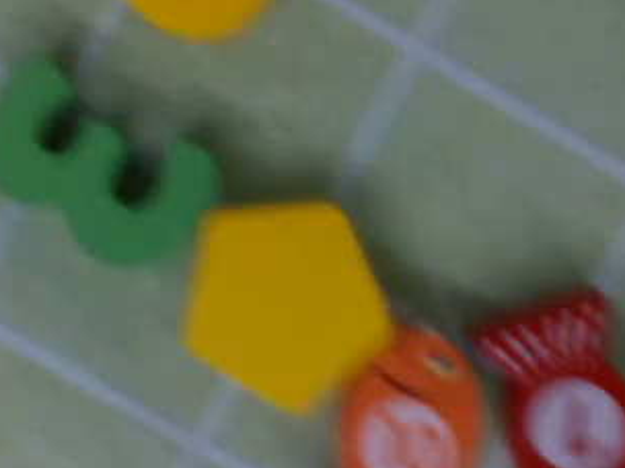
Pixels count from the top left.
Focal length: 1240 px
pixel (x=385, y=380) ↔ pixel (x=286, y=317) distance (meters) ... 0.020
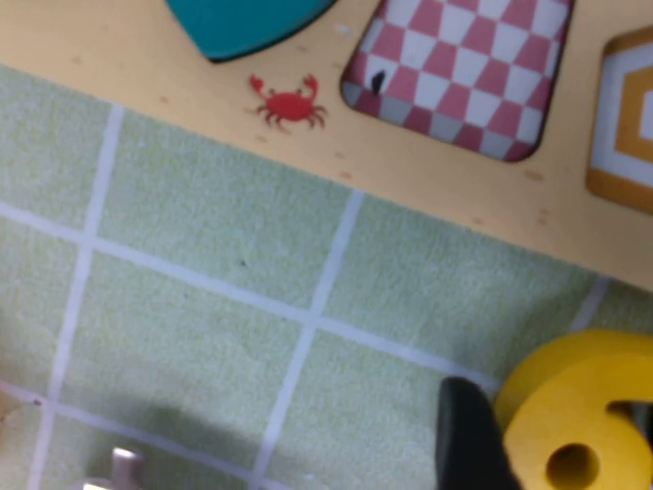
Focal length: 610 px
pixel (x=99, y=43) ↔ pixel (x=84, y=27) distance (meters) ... 0.004
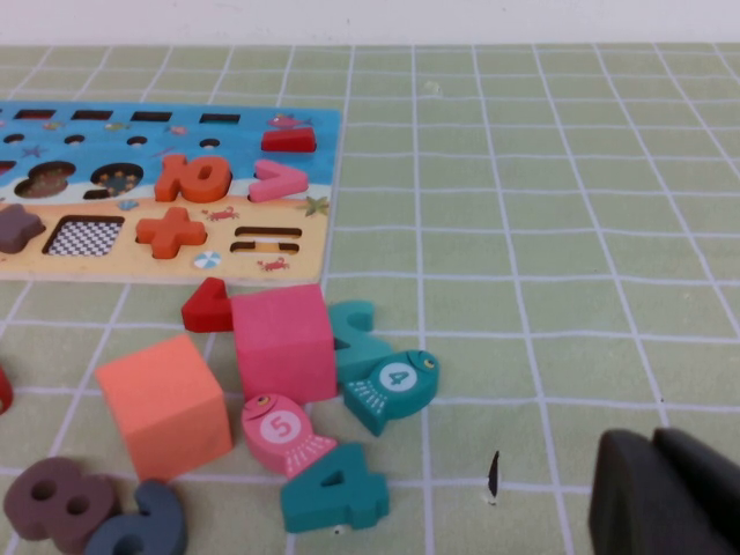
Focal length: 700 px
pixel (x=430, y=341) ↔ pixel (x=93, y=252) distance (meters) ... 0.175
